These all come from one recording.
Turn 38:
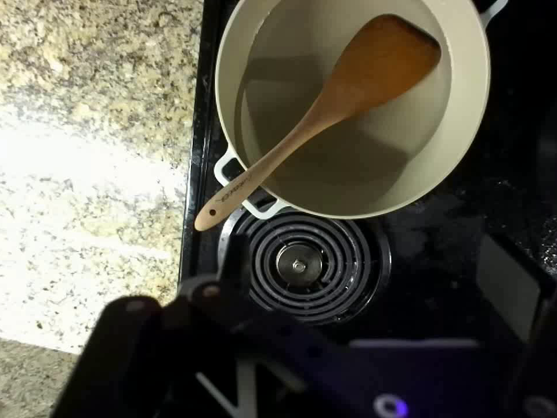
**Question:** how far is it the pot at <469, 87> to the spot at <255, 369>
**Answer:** about 39.4cm

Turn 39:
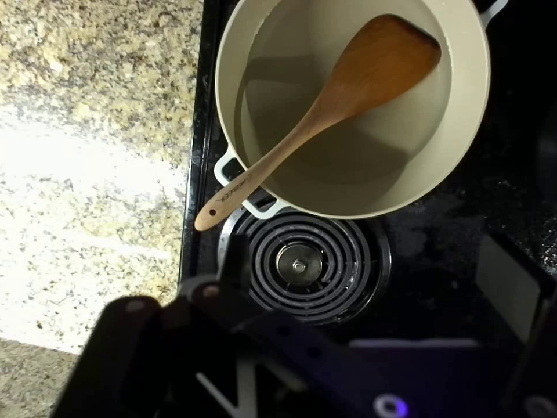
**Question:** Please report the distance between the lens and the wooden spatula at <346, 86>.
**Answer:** about 44.4cm

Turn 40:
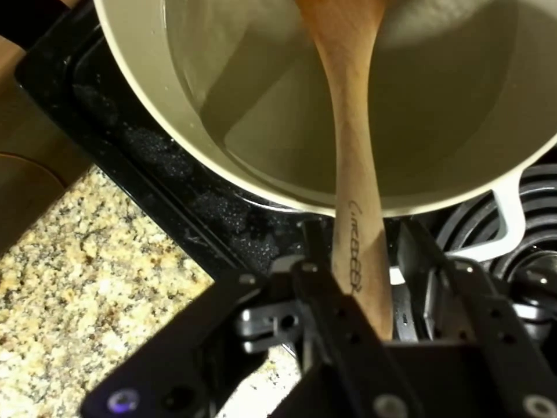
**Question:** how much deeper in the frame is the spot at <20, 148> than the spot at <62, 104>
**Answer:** about 85.2cm

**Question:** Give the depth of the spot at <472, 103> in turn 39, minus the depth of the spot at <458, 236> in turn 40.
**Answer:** 9.7cm

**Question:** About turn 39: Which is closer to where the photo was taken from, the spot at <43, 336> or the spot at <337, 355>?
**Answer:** the spot at <337, 355>

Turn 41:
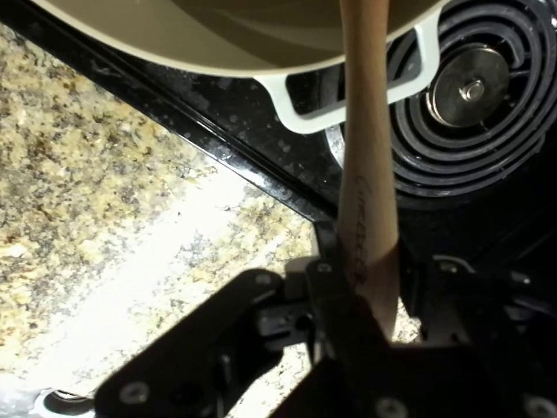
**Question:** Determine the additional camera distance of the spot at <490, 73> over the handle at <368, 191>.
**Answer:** about 16.9cm

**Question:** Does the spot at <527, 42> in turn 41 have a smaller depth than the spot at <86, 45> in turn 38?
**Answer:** yes

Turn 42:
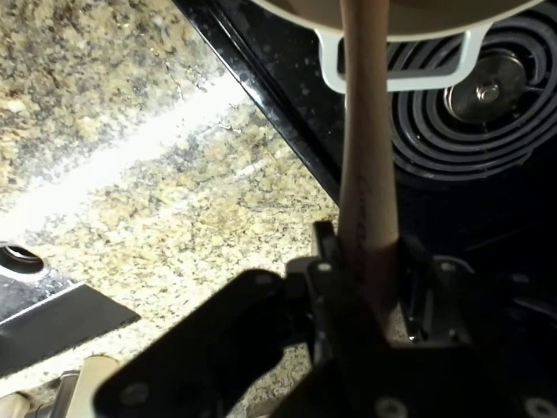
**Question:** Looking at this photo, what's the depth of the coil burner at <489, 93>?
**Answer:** about 33.9cm

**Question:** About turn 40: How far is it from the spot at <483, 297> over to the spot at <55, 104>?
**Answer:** about 29.5cm

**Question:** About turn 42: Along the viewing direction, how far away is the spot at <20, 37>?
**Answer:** about 36.7cm

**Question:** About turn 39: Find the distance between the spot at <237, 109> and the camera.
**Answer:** about 44.8cm

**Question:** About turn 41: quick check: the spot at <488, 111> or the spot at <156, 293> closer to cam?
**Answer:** the spot at <488, 111>

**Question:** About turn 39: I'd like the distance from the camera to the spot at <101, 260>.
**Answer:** about 67.8cm

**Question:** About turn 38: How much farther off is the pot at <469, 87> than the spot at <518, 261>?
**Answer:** about 27.1cm

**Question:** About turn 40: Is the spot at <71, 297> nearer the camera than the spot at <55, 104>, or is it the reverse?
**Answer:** the spot at <55, 104>

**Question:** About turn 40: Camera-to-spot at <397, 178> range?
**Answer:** about 25.2cm

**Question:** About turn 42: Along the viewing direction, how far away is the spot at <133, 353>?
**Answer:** about 77.2cm

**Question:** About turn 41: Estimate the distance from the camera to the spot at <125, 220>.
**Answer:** about 41.1cm

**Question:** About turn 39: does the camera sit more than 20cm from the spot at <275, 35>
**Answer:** yes

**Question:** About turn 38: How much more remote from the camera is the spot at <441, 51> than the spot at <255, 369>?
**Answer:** about 35.2cm

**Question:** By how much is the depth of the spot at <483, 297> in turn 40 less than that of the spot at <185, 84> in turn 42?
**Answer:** 29.2cm

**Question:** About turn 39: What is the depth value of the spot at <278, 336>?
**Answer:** about 9.0cm

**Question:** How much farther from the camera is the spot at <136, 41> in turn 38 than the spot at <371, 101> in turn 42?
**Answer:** 40.8cm

